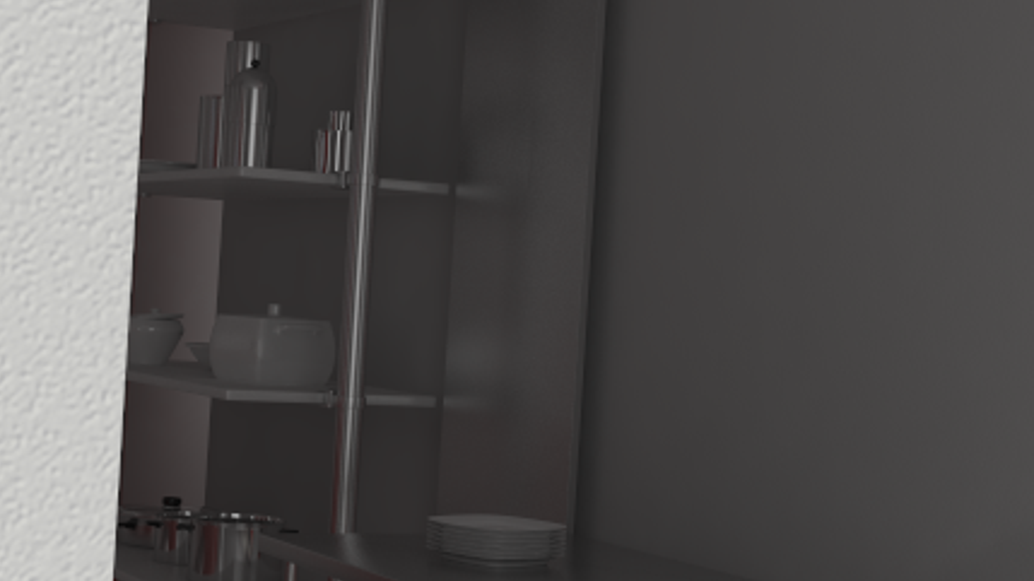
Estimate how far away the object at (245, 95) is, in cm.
531.8
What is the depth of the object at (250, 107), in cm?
514.1
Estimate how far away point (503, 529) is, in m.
3.962
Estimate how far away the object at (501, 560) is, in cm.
397.2
